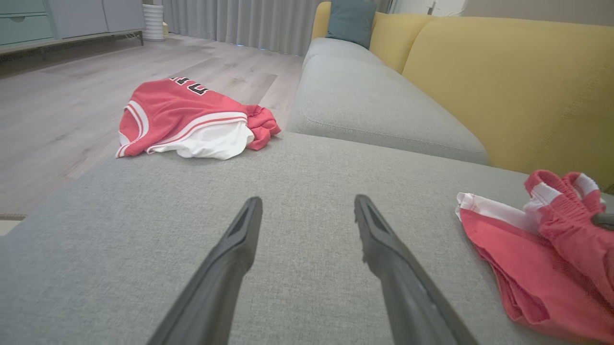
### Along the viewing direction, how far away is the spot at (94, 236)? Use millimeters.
200 mm.

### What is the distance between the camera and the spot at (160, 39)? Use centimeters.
266.7 cm.

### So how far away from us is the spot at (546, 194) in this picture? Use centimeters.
20.6 cm.

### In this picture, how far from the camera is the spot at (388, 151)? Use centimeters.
42.7 cm.

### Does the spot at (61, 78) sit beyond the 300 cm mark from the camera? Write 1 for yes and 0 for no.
0

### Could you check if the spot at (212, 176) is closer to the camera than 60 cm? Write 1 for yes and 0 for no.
1

